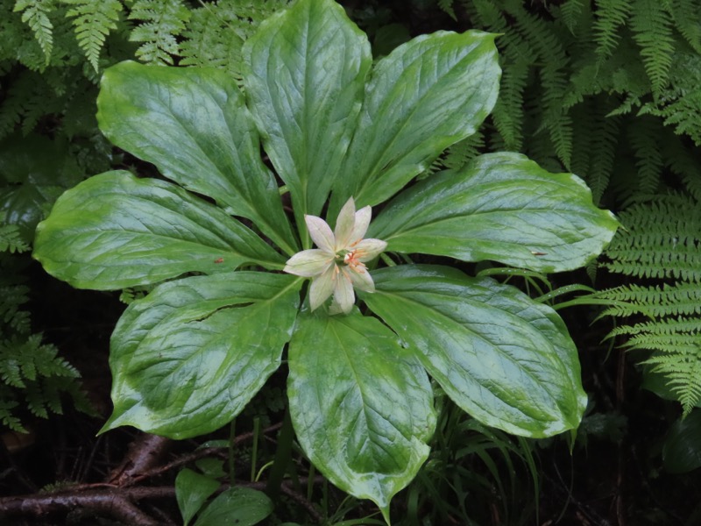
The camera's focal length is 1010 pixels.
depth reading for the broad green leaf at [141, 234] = 72.0 cm.
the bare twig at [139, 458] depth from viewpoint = 94.6 cm.
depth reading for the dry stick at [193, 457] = 94.6 cm.
